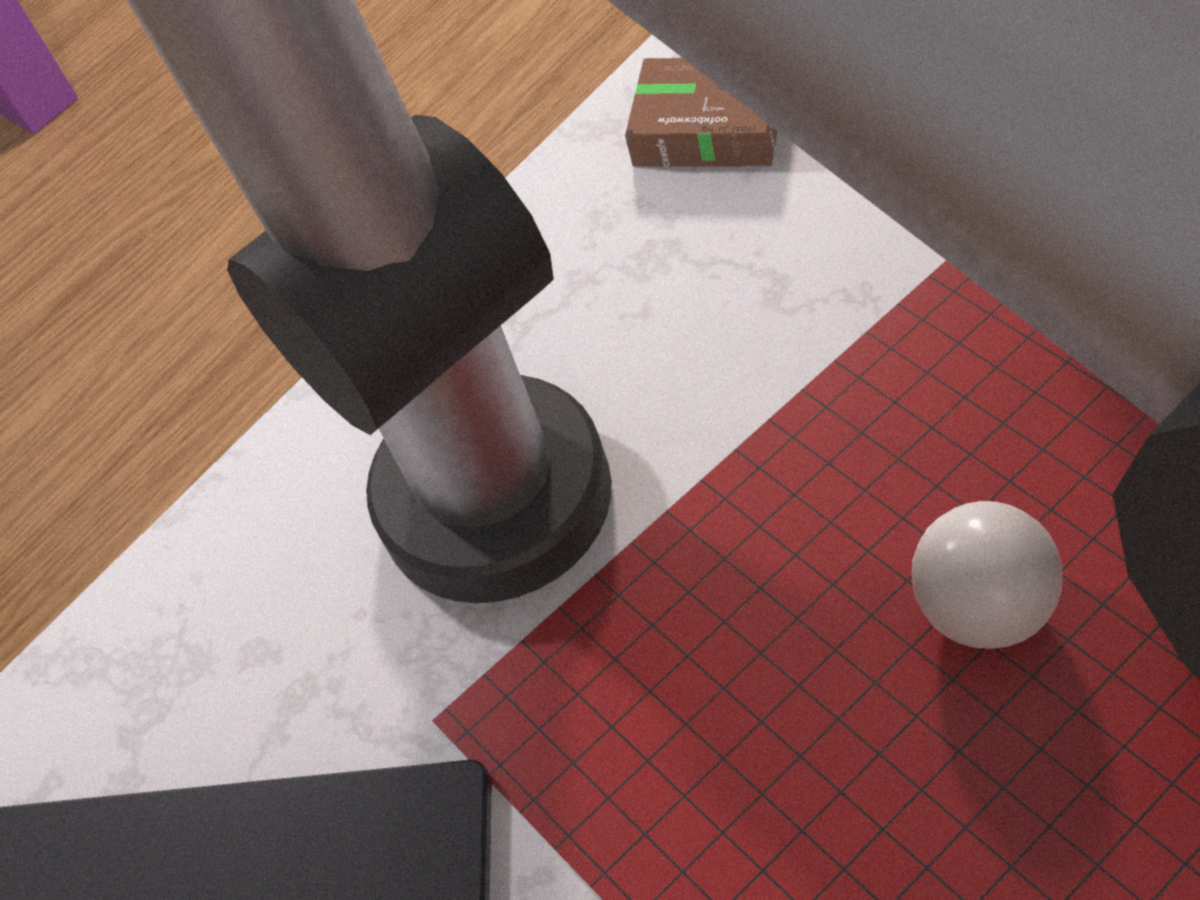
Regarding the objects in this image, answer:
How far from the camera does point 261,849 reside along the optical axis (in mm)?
740

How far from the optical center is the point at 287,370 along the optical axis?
6.596 feet

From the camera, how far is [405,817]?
73.5cm

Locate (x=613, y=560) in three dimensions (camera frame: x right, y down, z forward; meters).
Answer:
(0.007, 0.057, 0.807)

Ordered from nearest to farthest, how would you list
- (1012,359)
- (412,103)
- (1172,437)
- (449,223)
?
(1172,437)
(449,223)
(1012,359)
(412,103)

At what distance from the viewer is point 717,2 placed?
274mm

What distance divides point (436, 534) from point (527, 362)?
0.142 meters

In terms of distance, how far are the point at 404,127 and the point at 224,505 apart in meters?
0.328

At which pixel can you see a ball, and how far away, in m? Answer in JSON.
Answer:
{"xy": [987, 575], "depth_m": 0.690}

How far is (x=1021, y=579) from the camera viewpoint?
0.690 m

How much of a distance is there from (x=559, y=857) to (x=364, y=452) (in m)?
0.270

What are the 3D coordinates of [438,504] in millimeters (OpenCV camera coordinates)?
(-81, 27, 782)

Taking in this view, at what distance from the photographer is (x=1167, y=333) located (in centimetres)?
24.2

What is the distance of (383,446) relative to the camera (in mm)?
834

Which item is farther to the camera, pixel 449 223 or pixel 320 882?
pixel 320 882

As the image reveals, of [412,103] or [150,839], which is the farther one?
[412,103]

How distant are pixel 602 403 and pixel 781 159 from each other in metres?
0.201

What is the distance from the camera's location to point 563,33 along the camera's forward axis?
2277 millimetres
